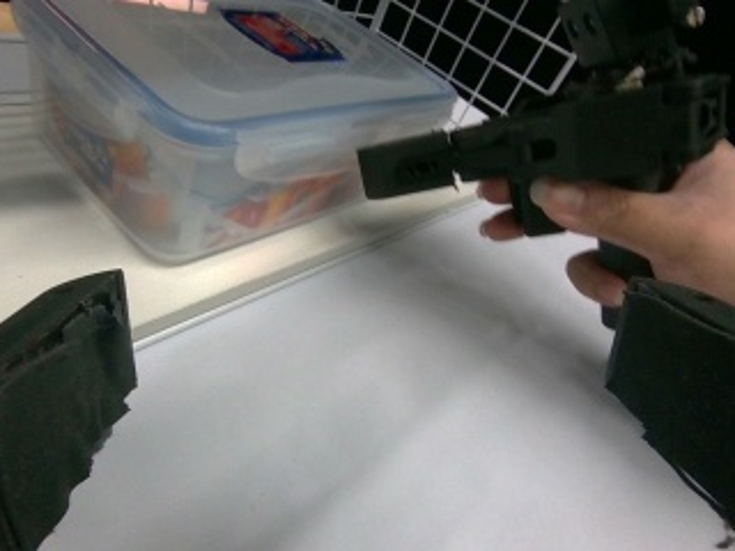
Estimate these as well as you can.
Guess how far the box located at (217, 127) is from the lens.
16.5 cm

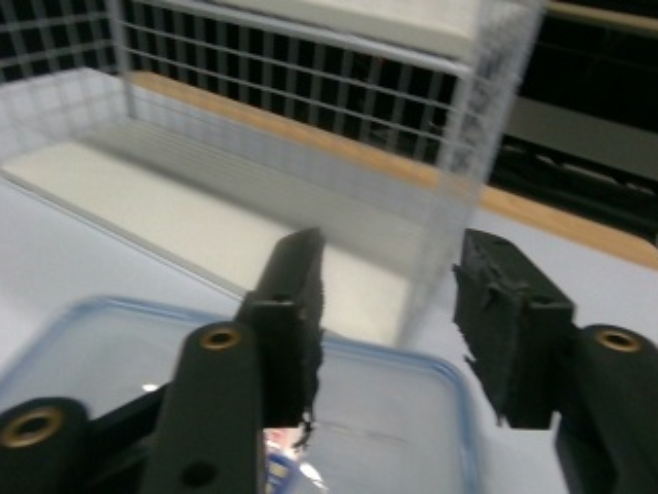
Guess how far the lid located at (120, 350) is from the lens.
19.6 cm

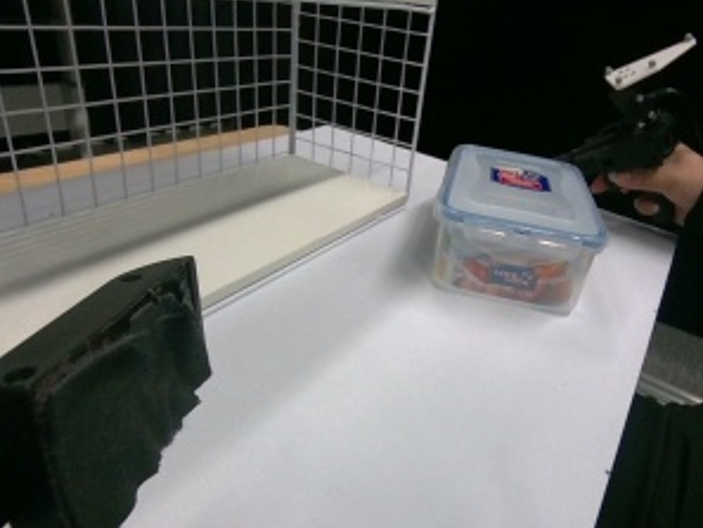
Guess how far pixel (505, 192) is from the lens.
39.0 cm

